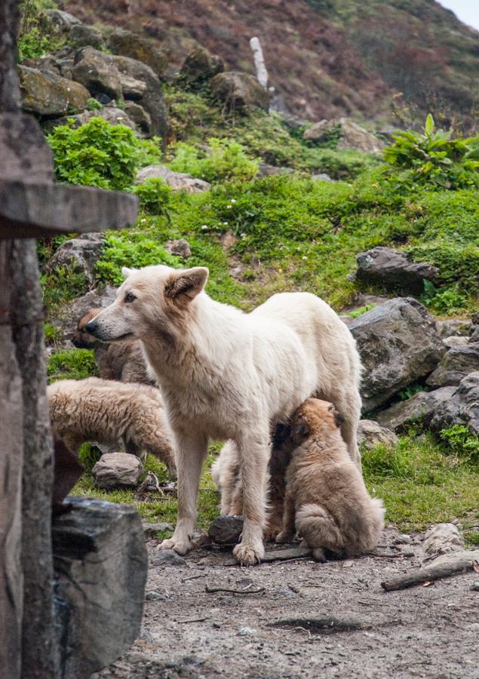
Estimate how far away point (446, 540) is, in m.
6.109
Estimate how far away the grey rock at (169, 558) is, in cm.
594.9
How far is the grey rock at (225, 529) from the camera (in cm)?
643.4
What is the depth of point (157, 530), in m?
6.801
